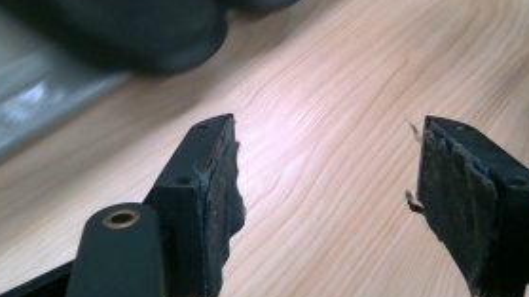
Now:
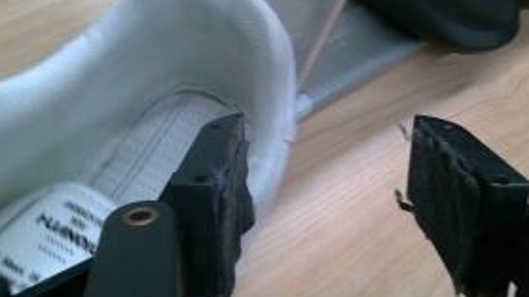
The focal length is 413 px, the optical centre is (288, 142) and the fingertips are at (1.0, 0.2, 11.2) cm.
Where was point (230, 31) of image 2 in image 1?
out of view
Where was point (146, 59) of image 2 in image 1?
out of view
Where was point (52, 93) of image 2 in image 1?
out of view
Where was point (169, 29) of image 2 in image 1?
out of view
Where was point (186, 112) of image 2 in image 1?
out of view
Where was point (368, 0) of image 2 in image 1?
[56, 37]
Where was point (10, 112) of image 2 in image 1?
out of view
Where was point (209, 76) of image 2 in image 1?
out of view
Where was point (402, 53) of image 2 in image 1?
[106, 88]
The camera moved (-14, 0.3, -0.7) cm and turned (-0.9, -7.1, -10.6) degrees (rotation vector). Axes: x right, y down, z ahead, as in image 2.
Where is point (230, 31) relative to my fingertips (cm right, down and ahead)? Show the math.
Match in image 1: out of view, so can't triangulate
Depth ≈ 15.5 cm
Right of the camera = (x − centre x) × depth / focal length = (230 − 288) × 15.5 / 413 = -2.2 cm
Down from the camera = (y − centre y) × depth / focal length = (31 − 142) × 15.5 / 413 = -4.2 cm
From the fingertips = (right, down, depth) − fingertips = (-2.2, -4.2, 15.5) − (1.0, 0.2, 11.2) = (-3.2, -4.4, 4.3) cm
If I closed now, would that point be between the fingertips? no
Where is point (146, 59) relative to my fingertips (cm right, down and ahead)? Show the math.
Match in image 1: out of view, so can't triangulate
Depth ≈ 16.9 cm
Right of the camera = (x − centre x) × depth / focal length = (146 − 288) × 16.9 / 413 = -5.8 cm
Down from the camera = (y − centre y) × depth / focal length = (59 − 142) × 16.9 / 413 = -3.4 cm
From the fingertips = (right, down, depth) − fingertips = (-5.8, -3.4, 16.9) − (1.0, 0.2, 11.2) = (-6.8, -3.6, 5.7) cm
If I closed now, would that point be between the fingertips? no
